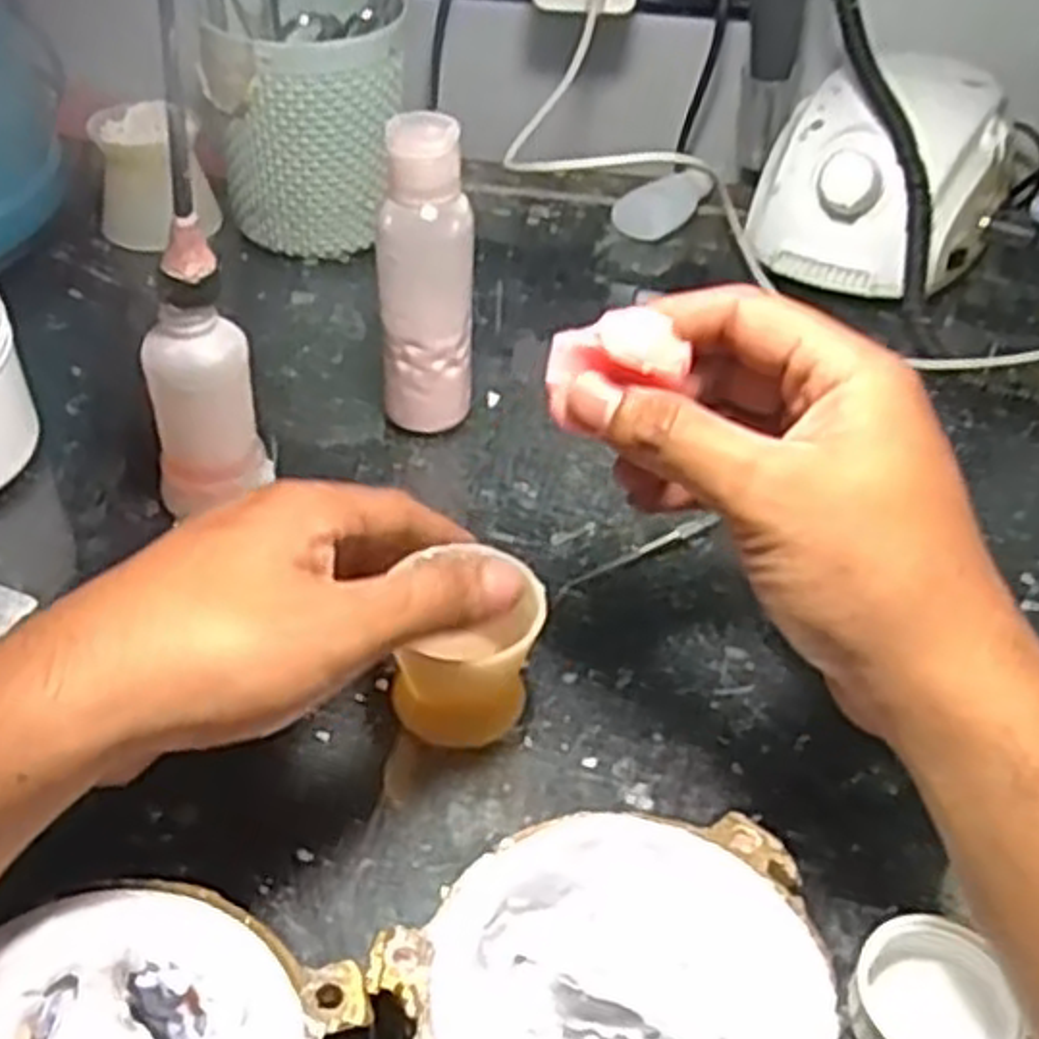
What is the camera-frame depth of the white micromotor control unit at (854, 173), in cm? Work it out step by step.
Opposite edges: (753, 192), (1006, 192)
Physical span parallel to the image plane ≈ 12.7 cm
Apparent span = 1006 − 753 = 253 px
Focal length ≈ 1160 px
Depth = focal length × physical span ÷ apparent span = 1160 × 12.7 ÷ 253 = 58.2 cm
